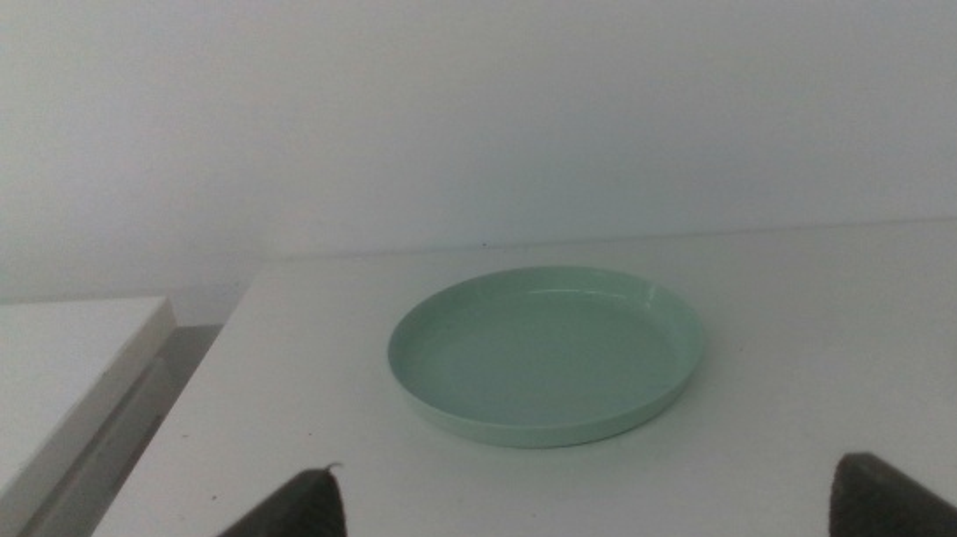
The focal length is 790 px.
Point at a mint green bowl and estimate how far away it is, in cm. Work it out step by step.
Position in the image: (545, 353)
Opposite edges: (388, 357), (699, 357)
Size in the image = 699 - 388 = 311 px
Real size ≈ 17.9 cm
Distance from the camera = focal length · real size / size in the image = 790 · 17.9 / 311 = 45.5 cm
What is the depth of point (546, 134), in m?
0.591
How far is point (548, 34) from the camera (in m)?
0.557
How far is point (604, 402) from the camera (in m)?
0.434
